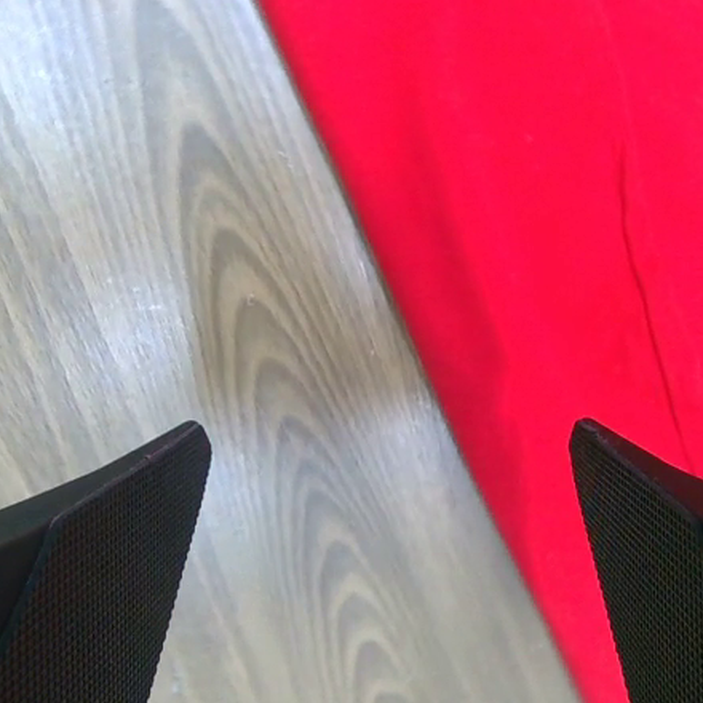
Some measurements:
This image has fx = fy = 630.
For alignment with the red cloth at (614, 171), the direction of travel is right.
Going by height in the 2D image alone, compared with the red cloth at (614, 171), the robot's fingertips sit lower.
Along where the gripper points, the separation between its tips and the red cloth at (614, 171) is 8.8 cm.
